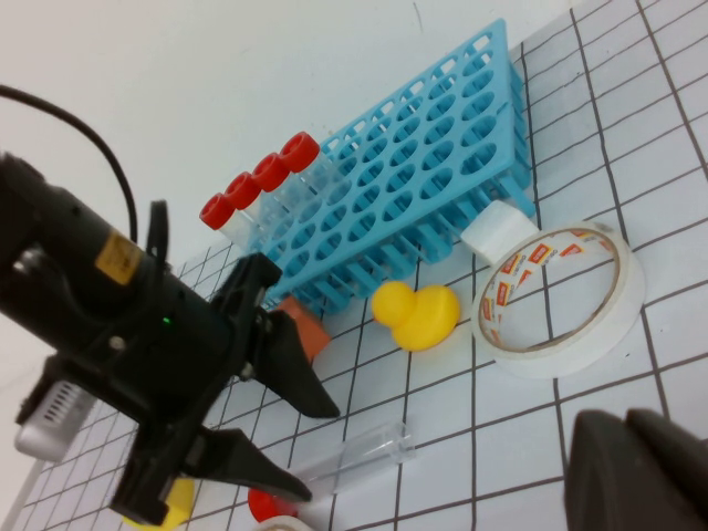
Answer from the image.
1. Planning a pinch grasp: is the yellow duck at pixel (422, 318) narrower than the 8 centimetres finger gap?
yes
2. How far off is the yellow block at pixel (180, 498) from whoever took this picture? In centimeters, please.
Its depth is about 47.6 centimetres.
3. how wide the test tube at pixel (301, 155) is? In centimeters, please.
About 2.5 centimetres, judging by the image.
4. How far does the test tube at pixel (301, 155) extend at its longest? In centimeters, please.
Around 4.8 centimetres long.
5. Tell me how long the yellow duck at pixel (422, 318) is, end to end. In centimeters, please.
Estimated 5.3 centimetres.
